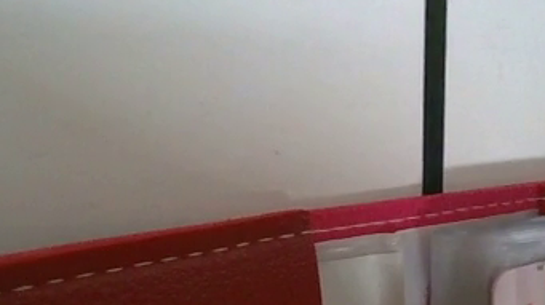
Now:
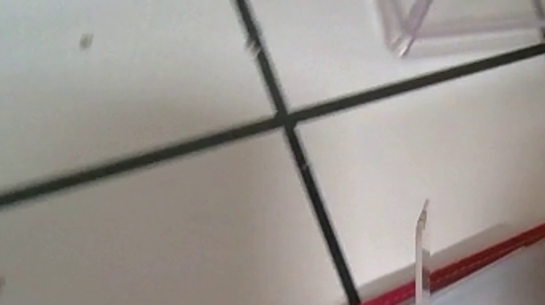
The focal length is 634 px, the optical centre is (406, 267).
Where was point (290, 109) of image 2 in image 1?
out of view
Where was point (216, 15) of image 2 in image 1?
out of view
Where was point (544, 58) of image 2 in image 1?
out of view
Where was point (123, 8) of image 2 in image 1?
out of view
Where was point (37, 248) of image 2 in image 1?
out of view
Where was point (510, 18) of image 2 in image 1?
out of view
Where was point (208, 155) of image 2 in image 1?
out of view
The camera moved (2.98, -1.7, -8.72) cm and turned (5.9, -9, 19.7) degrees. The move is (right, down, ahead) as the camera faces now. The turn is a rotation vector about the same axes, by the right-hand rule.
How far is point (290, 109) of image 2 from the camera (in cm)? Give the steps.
Match in image 1: out of view, so can't triangulate
Depth ≈ 17.6 cm
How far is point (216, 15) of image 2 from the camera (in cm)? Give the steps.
Match in image 1: out of view, so can't triangulate
Depth ≈ 16.9 cm
